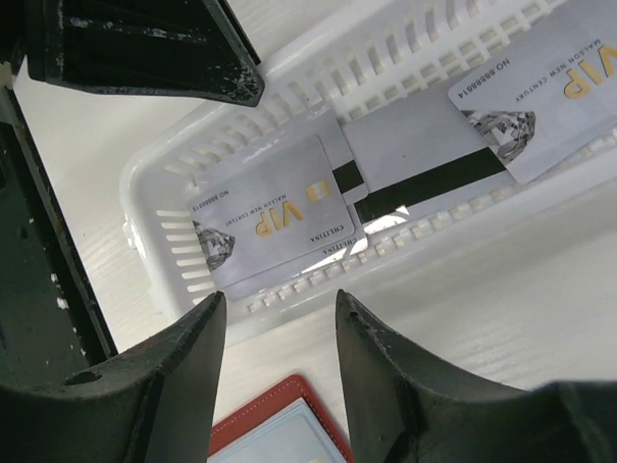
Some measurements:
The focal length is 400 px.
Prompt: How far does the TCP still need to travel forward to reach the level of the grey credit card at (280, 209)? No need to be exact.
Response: 7 cm

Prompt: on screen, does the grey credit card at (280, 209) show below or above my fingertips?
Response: Above

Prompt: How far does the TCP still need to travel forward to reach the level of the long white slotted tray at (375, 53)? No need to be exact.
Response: 12 cm

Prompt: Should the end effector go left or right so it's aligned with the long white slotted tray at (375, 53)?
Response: Right

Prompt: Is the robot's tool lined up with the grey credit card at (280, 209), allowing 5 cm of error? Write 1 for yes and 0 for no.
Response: 1

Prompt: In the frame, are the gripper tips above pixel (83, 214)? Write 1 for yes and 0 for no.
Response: 0

